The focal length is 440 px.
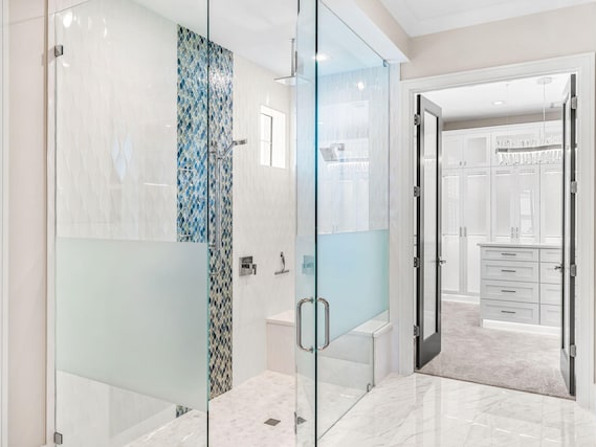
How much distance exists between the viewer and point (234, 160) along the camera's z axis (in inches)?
134

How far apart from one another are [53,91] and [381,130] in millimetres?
2227

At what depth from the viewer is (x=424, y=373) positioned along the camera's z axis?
359 cm

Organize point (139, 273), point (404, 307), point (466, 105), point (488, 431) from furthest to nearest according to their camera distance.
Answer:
point (466, 105) → point (404, 307) → point (488, 431) → point (139, 273)

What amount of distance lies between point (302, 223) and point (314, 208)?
13 cm

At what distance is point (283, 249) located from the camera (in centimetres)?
383

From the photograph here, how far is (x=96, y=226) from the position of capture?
2042 millimetres

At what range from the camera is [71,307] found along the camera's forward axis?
6.81 feet

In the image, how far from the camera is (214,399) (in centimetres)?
315

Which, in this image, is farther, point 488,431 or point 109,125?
point 488,431

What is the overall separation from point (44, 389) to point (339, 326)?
152cm

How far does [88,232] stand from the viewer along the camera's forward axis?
206 cm

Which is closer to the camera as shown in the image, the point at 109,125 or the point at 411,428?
the point at 109,125

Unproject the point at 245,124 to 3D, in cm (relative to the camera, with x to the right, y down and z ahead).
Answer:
(-41, -78, 347)

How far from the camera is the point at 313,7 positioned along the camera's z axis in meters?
1.79

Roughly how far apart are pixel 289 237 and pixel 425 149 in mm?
1404

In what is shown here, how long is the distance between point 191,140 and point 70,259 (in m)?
0.84

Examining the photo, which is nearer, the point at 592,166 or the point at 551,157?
the point at 592,166

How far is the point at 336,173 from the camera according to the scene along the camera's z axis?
274 cm

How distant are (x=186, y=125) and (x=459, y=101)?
183 inches

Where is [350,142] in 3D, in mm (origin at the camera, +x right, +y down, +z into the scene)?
(346, -532, 2920)

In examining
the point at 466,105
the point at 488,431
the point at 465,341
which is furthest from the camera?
the point at 466,105

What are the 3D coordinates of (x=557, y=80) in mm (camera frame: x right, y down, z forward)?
(2777, -1533, 4693)
